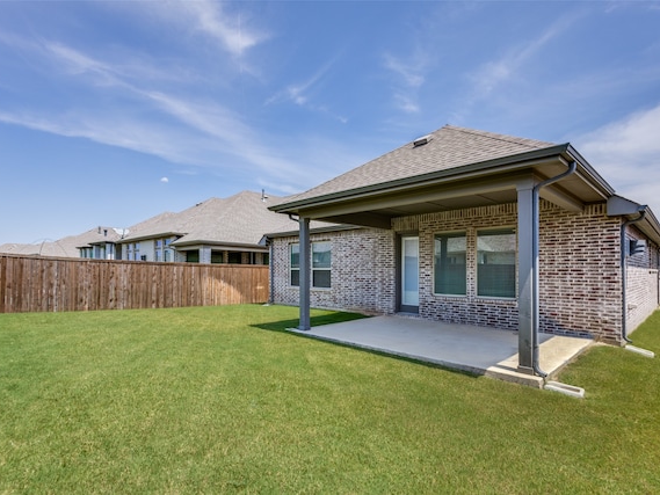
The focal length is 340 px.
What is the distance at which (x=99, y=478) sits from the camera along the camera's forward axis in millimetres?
2433

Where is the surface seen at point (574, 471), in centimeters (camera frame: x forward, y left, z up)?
(256, -184, -168)

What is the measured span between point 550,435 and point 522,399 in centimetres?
83

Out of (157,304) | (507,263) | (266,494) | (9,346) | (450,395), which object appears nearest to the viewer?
(266,494)

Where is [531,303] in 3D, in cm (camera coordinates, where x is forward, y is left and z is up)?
(451, -267, -74)

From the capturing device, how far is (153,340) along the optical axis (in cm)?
691

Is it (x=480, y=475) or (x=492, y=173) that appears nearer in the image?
(x=480, y=475)

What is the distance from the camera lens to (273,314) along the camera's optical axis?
10.7 m

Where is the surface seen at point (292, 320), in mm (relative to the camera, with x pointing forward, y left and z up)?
(9446, 1016, -2001)

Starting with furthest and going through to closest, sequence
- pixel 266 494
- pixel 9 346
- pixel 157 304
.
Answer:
pixel 157 304 → pixel 9 346 → pixel 266 494

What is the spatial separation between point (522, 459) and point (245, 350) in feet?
14.7

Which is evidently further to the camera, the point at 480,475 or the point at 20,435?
the point at 20,435

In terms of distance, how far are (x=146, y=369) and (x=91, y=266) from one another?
8.34m

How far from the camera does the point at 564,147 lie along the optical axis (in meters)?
4.03

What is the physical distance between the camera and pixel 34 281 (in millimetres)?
10471

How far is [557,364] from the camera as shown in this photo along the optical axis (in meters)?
4.88

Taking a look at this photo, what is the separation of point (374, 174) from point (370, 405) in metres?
4.83

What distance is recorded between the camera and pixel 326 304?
11.9m

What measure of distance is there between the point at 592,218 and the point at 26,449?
8.71 metres

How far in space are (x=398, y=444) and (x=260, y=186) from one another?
70.3 ft

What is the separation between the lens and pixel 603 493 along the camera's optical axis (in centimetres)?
231

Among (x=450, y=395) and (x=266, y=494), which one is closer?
(x=266, y=494)

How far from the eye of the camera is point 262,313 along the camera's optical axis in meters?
11.0
